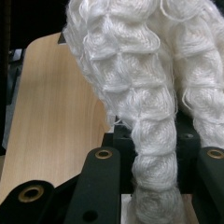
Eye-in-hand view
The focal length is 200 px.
How far does the camera sit from the cloth at (167, 93)? Report lengths in mm.
about 75mm
how far away is the surface at (0, 190) from the camera in this shot
Report lengths in mm.
about 243mm
What's the depth of the surface at (16, 83) in this frame? Report lengths in mm.
about 1381mm
Roughly how far is the cloth at (167, 93) from the surface at (0, 190) in the actual scene? Report lengths in mm.
about 243mm
